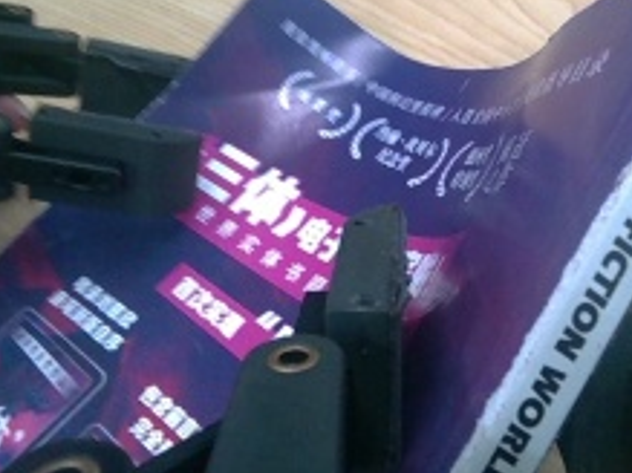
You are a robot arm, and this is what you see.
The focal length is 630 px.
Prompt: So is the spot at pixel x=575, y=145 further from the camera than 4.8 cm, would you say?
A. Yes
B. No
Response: A. Yes

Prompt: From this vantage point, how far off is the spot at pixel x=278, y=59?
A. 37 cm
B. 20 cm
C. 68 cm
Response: B. 20 cm

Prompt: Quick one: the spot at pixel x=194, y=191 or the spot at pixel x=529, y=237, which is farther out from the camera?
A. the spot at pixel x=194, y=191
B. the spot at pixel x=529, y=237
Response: A. the spot at pixel x=194, y=191

